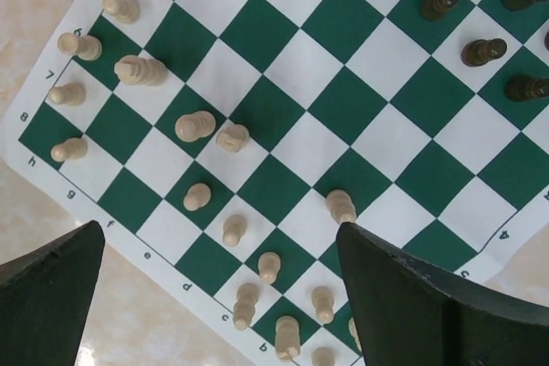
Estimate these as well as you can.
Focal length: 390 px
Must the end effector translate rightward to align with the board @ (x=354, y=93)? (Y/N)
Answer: Y
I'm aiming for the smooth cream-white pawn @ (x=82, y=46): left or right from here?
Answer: left
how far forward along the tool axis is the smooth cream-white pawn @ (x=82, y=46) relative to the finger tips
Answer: ~14.2 cm
